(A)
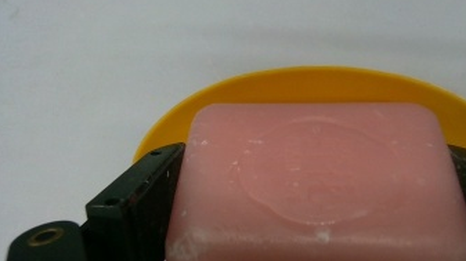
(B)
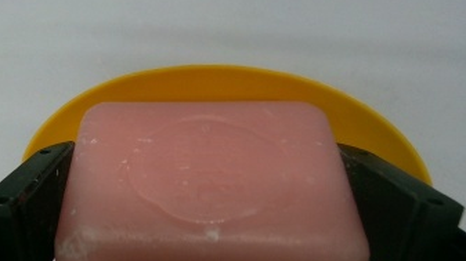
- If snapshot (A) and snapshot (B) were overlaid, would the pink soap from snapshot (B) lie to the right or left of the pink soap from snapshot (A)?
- Left.
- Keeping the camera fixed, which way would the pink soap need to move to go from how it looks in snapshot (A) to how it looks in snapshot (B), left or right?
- Left.
